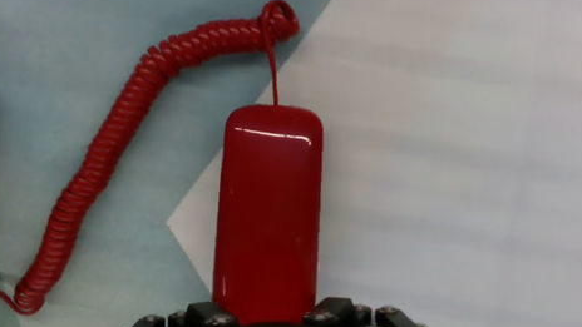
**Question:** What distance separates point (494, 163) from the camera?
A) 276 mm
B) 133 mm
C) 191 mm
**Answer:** A)

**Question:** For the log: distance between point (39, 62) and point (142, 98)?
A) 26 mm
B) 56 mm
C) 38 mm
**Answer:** B)

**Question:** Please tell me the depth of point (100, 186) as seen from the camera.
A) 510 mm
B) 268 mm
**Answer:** B)

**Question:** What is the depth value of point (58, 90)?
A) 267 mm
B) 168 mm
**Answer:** A)

